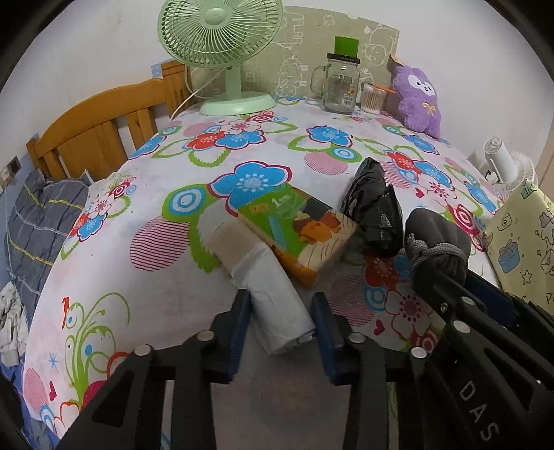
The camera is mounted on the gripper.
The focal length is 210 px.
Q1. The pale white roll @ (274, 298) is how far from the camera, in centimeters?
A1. 11.1 cm

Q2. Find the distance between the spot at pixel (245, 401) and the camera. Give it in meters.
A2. 0.090 m

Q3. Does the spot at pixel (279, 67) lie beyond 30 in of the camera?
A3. No

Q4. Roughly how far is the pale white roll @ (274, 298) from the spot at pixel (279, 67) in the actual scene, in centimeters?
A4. 58.1 cm

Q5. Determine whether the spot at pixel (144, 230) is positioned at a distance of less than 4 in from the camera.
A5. No

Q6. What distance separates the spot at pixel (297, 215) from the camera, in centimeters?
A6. 14.4 cm

